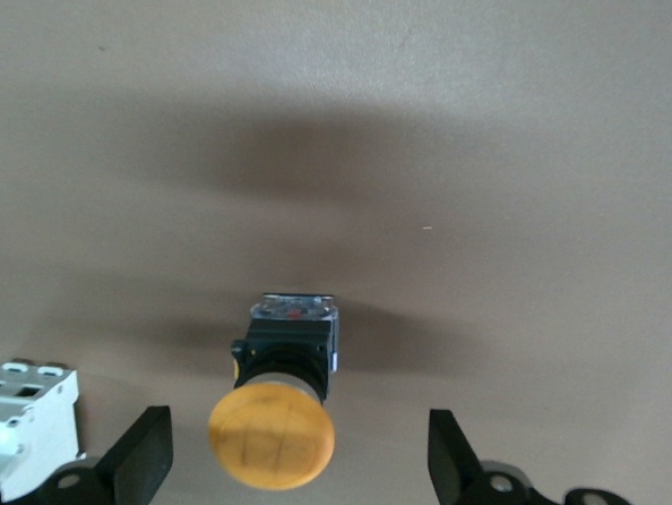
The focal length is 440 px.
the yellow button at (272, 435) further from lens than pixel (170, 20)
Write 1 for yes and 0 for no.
0
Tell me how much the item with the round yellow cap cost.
I can't tell its cost from a photo.
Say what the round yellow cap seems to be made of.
Plastic, it seems
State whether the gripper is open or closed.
It's open
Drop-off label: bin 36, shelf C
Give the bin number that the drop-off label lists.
The label lists bin 36.
